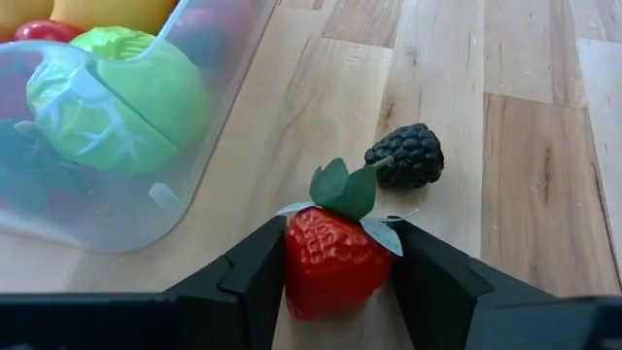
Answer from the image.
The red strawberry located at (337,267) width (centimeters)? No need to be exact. 3 centimeters.
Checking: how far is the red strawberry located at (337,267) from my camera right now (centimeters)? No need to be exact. 9 centimeters.
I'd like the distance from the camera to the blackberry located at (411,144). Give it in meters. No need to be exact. 0.11 meters.
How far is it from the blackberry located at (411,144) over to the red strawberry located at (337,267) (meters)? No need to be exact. 0.05 meters.
